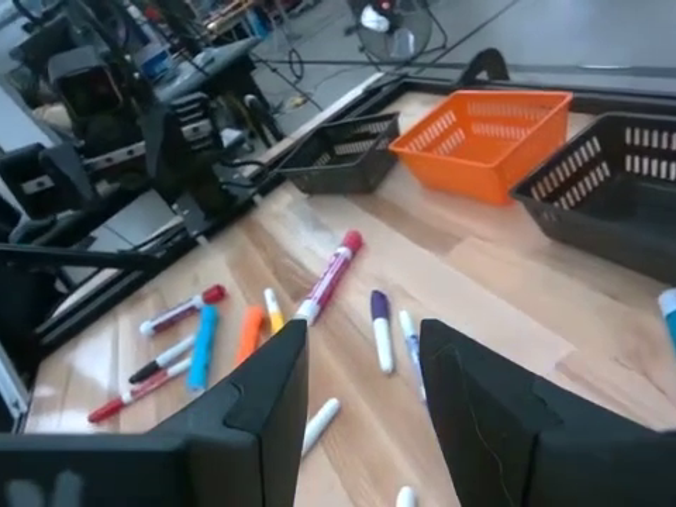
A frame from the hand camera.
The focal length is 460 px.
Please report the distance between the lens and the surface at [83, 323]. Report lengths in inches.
26.8
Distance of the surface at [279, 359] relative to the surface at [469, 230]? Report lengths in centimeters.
37.8
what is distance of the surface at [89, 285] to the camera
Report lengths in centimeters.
74.6
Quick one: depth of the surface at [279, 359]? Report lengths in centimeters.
8.3
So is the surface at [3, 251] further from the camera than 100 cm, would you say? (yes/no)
No
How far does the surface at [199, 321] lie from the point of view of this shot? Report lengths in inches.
21.3
